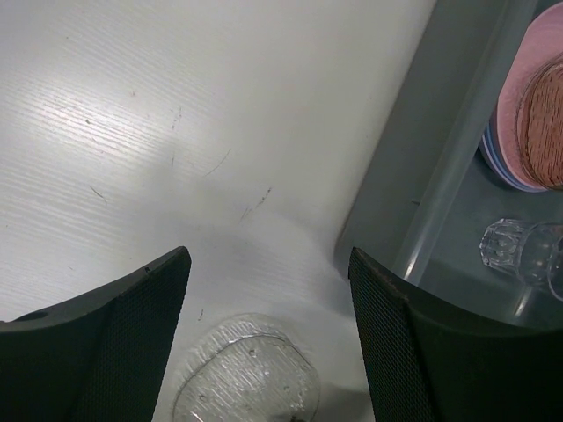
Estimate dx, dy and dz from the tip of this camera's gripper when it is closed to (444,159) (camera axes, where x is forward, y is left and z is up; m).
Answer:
(0.083, -0.117, 0.054)

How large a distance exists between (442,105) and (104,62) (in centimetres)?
27.6

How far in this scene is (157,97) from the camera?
0.965 feet

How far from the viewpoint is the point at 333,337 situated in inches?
15.20

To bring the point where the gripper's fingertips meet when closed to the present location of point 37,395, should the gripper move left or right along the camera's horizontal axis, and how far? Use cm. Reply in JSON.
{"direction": "left", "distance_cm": 3.8}

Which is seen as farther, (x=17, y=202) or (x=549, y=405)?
(x=17, y=202)

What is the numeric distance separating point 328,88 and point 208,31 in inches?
4.85

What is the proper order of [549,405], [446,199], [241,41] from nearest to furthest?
[549,405]
[446,199]
[241,41]

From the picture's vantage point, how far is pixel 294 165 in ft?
1.12

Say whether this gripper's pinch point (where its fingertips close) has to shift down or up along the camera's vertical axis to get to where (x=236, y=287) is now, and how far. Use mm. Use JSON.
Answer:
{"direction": "down", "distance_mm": 55}

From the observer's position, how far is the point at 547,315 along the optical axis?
1.465ft

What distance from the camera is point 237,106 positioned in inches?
12.48

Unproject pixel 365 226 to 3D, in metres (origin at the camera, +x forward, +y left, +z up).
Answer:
(0.325, -0.079, -0.011)

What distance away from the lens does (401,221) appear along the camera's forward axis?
0.27 meters

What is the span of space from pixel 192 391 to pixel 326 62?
352 millimetres

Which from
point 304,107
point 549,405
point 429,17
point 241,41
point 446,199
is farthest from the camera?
point 429,17

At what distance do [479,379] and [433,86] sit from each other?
301 millimetres

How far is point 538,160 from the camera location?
387mm

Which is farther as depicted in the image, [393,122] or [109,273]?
[393,122]

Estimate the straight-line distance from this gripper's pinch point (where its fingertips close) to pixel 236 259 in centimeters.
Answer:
19.3

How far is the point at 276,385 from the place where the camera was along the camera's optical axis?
1.217 ft

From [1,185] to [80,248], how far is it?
0.07 metres

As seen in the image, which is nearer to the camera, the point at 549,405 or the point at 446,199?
the point at 549,405

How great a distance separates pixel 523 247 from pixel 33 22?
557mm

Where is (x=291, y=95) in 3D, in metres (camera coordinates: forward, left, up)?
(0.331, -0.010, 0.114)

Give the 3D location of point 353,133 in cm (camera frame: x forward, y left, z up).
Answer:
(35.8, -7.4, 8.4)

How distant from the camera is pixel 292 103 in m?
0.33
